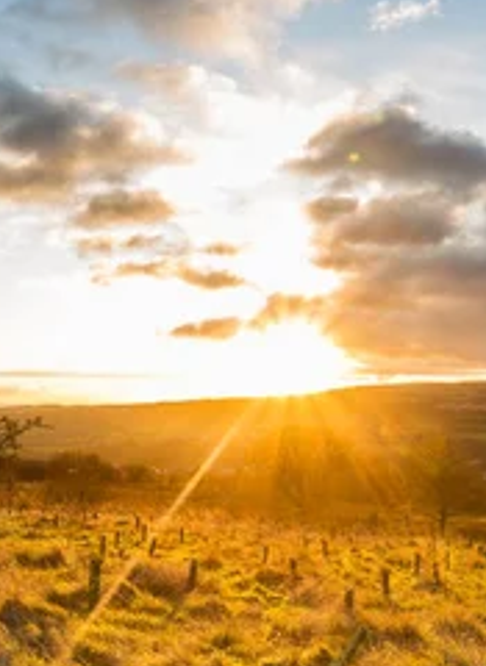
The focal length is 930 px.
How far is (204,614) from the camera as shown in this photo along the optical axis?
2069 centimetres

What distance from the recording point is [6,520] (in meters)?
44.4

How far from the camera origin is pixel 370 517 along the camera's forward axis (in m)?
61.6

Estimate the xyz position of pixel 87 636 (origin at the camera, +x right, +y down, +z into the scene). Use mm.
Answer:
(-2574, 5088, 16990)

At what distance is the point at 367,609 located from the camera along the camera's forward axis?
21294 millimetres

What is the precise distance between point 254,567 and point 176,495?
4468 cm

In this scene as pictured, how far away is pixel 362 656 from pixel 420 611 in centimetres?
617

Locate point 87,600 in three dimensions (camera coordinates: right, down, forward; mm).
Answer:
(-3198, 5559, 20978)

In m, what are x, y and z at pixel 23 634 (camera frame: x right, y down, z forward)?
(-3.53, 4.86, 16.48)

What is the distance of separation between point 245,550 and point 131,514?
66.4ft

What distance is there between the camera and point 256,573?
2807cm

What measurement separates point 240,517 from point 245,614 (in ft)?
122

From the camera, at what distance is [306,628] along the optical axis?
1882cm

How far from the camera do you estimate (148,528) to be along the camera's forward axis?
43424mm

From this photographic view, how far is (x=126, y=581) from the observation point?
76.2 feet

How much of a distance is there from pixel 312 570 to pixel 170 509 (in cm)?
3150

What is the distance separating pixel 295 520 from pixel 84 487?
2468cm

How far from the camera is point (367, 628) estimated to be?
18.2 m
